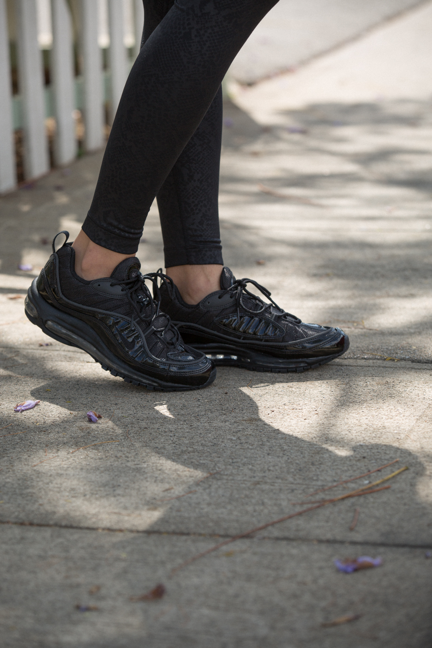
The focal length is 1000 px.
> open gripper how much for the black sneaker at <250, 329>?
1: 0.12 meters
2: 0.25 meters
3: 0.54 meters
1
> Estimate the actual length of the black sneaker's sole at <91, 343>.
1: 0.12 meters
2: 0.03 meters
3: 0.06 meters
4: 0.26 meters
4
